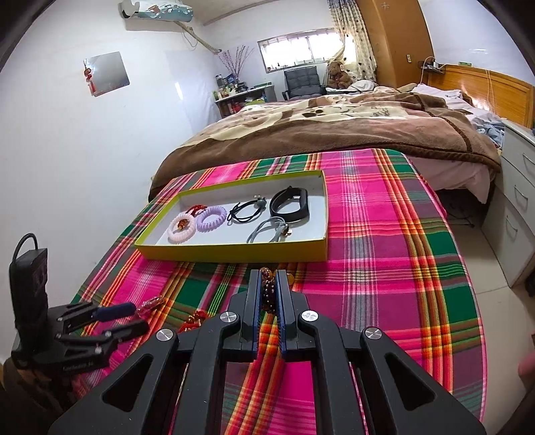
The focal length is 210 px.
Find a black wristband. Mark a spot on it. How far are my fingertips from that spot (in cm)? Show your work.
Where the fingertips would meet: pixel (267, 281), depth: about 12.9 cm
Black wristband: pixel (290, 192), depth: about 30.6 cm
Ahead = object depth - fingertip depth = 30.6 - 12.9 = 17.7 cm
Right of the fingertips: about 3.6 cm
Down from the fingertips: about -8.5 cm
Straight-line distance = sqrt(ahead^2 + right^2 + down^2) = sqrt(17.7^2 + 3.6^2 + (-8.5)^2) = 20.0 cm
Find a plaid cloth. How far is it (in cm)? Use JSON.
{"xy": [394, 271], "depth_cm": 17.1}
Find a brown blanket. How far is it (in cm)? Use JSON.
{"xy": [415, 124], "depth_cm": 59.9}
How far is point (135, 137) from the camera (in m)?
1.378
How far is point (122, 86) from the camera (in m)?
1.133
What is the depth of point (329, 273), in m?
0.196
